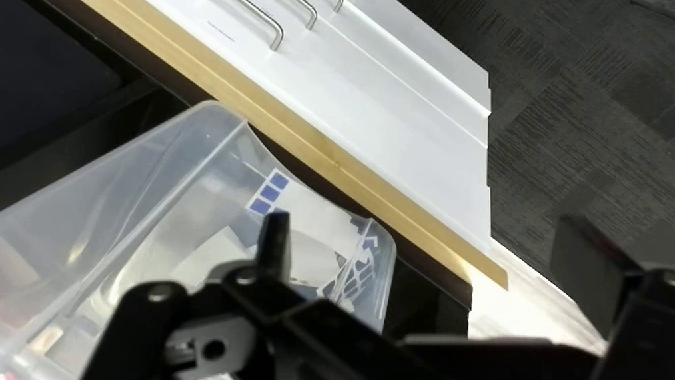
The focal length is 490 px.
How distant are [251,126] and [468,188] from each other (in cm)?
29.9

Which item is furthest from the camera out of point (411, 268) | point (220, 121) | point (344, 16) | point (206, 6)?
point (344, 16)

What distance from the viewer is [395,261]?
47.9 centimetres

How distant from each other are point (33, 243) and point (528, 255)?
4.759ft

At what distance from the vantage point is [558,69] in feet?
4.022

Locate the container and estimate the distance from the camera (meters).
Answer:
[122, 208], 0.310 meters

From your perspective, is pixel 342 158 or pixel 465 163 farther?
pixel 465 163

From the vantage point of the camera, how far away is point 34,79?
395 millimetres

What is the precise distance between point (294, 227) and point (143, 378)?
334 mm

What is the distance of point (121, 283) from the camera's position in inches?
11.31

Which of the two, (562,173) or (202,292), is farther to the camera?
(562,173)

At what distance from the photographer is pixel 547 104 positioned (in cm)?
127.4

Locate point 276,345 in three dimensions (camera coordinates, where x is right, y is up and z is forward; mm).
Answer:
(-12, -30, 96)

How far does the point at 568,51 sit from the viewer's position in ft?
3.942

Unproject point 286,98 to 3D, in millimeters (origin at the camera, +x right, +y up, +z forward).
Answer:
(-55, 99, 524)

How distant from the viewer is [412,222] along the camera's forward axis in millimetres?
500

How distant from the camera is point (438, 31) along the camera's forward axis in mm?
1254

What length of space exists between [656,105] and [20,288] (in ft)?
4.511
